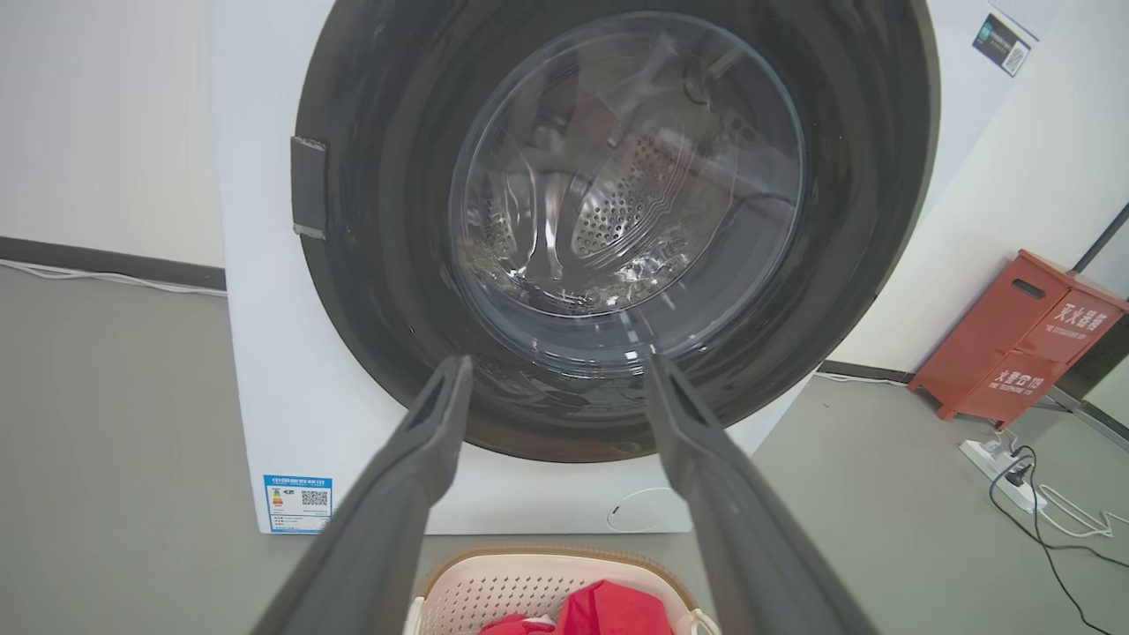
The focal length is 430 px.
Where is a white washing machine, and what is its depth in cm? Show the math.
Pixel: (558, 188)
Opposite edges: (227, 266), (892, 266)
Size in pixels = 892 - 227 = 665 px
Real size ≈ 52.9 cm
Depth = focal length · real size / size in pixels = 430 · 52.9 / 665 = 34.2 cm
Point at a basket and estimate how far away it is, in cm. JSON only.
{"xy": [496, 583], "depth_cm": 41.0}
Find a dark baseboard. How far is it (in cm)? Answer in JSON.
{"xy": [174, 270], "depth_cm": 73.2}
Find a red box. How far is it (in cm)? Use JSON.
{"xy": [1020, 362], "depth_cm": 97.2}
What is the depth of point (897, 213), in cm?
34.1
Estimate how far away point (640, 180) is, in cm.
36.2
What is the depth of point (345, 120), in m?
0.241
